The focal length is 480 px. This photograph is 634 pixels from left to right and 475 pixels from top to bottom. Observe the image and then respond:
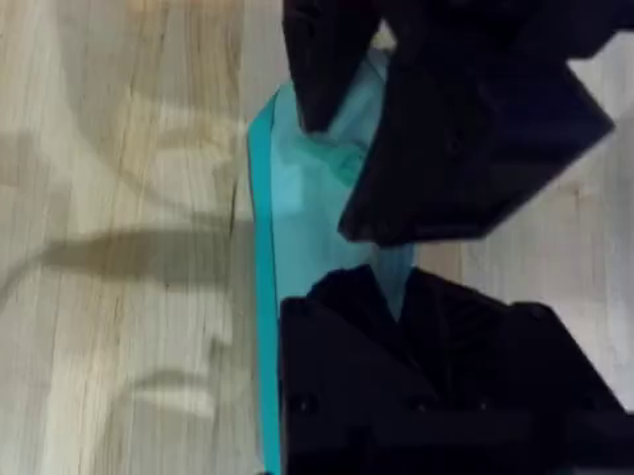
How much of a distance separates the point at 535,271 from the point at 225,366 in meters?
0.192

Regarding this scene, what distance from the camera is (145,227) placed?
0.866 ft

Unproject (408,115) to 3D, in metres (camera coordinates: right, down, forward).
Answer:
(0.024, -0.032, 0.131)

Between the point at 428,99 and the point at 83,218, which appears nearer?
the point at 428,99

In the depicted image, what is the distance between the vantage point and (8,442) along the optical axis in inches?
9.34

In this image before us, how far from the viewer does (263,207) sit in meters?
0.253

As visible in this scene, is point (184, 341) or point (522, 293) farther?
point (522, 293)

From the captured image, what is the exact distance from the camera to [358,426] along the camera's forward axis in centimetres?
11.8

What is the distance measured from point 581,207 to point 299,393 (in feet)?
0.838

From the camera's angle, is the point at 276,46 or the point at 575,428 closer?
the point at 575,428

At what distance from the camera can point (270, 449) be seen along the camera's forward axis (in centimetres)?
23.0

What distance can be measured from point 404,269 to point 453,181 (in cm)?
4.8

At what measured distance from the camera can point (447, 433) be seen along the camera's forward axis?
10.4 cm

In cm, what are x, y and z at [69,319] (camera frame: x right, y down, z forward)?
(-13.5, 4.5, 25.0)

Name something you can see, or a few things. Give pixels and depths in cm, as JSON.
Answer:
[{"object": "bag", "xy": [295, 198], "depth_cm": 23.3}]

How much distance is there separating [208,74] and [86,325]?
6.30 inches

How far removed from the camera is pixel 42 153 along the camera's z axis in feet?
0.850

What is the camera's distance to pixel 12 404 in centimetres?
24.0
